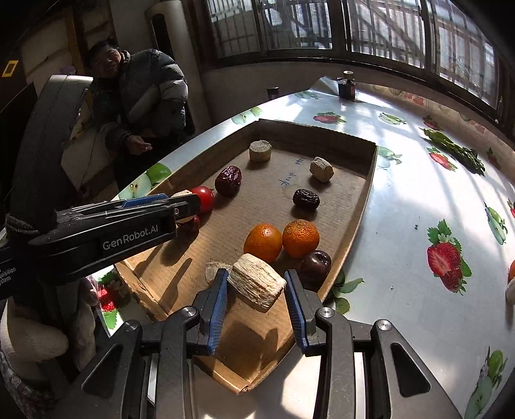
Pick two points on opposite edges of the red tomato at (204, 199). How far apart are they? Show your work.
True size: about 3.0 cm
Edges: (199, 186), (210, 211)
Apparent size = sqrt((210 - 199)^2 + (211 - 186)^2) = 27 px
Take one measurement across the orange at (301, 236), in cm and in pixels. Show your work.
True size: about 2.9 cm
Edges: (283, 246), (316, 229)
Apparent size = sqrt((316 - 283)^2 + (246 - 229)^2) = 37 px
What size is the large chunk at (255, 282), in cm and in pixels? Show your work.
True size: about 3.1 cm
Edges: (233, 265), (276, 299)
Apparent size = sqrt((276 - 233)^2 + (299 - 265)^2) = 55 px
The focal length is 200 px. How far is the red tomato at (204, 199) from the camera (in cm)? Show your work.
Distance from the camera = focal length * true size / apparent size = 200 * 3.0 / 27 = 22.2 cm
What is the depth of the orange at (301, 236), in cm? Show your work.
Distance from the camera = focal length * true size / apparent size = 200 * 2.9 / 37 = 15.7 cm
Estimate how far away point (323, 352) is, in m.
0.061
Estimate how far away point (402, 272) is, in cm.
13.9
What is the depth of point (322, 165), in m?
0.213
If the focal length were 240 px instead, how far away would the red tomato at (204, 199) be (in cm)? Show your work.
Distance from the camera = focal length * true size / apparent size = 240 * 3.0 / 27 = 26.7 cm
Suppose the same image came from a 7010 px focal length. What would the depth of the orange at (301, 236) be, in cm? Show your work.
Distance from the camera = focal length * true size / apparent size = 7010 * 2.9 / 37 = 549.4 cm
